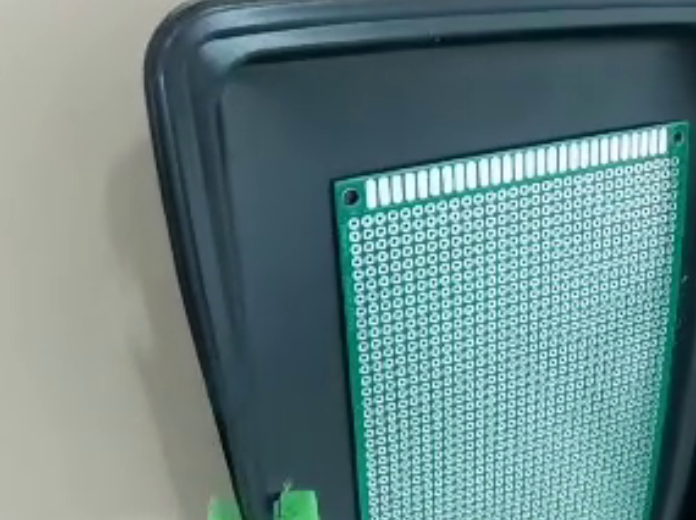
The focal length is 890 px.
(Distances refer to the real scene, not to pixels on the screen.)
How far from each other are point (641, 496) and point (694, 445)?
1.8 cm

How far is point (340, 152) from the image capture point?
14.3cm

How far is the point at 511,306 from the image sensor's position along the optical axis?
0.165 m

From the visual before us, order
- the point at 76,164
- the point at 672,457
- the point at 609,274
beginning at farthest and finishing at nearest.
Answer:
1. the point at 672,457
2. the point at 609,274
3. the point at 76,164

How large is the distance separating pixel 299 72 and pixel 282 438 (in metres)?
0.066

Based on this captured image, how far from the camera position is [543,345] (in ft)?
0.564

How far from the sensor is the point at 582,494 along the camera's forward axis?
0.194 m

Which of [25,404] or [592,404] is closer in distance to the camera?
[25,404]

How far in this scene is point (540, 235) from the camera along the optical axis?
162 millimetres

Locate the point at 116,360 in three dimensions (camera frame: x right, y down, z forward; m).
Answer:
(-0.040, 0.017, 0.150)

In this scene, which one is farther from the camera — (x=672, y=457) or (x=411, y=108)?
(x=672, y=457)

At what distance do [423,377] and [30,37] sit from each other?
92mm

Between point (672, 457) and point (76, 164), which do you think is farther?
point (672, 457)

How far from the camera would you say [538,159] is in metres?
0.156

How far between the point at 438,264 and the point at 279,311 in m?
0.030

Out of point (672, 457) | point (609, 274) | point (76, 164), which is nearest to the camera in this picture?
point (76, 164)

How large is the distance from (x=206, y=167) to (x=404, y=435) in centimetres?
7.6

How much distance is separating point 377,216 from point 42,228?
0.182 feet

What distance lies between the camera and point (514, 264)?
162 mm

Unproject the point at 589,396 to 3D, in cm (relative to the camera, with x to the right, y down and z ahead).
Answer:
(5.2, 2.9, 18.3)

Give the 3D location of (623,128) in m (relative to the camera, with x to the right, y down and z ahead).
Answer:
(0.052, -0.025, 0.161)

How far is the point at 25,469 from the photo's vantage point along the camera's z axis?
5.95 inches

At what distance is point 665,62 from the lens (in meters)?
0.160
